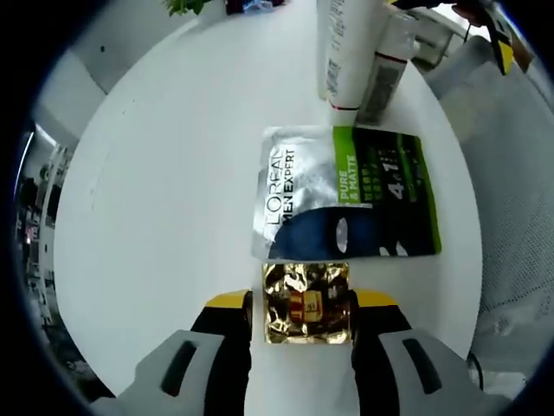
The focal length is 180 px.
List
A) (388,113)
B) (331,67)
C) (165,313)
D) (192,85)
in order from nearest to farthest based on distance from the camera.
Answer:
(331,67) → (165,313) → (388,113) → (192,85)

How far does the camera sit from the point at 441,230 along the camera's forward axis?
0.415ft

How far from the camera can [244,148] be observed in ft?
0.522

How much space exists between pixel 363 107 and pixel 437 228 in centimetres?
12.4

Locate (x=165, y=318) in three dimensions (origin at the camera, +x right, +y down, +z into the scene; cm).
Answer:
(-12.3, 10.0, 12.2)

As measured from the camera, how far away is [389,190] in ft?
0.447

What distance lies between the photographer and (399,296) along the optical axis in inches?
4.60

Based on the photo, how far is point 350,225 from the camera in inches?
5.21

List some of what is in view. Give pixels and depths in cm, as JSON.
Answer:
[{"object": "counter", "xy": [164, 191], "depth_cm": 15.6}, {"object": "gold sachet", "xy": [306, 303], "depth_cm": 12.2}, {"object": "face-mask packet", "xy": [346, 191], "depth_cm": 13.9}]

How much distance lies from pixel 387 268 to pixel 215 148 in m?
0.187

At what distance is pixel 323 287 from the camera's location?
0.124 m

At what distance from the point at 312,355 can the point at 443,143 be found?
253 mm

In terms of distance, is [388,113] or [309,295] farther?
[388,113]

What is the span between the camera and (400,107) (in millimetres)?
165

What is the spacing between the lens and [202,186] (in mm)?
153

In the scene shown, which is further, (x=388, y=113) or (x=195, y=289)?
(x=388, y=113)

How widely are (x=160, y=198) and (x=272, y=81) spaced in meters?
0.190

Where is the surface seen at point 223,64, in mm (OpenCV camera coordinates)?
(-119, -251, 215)
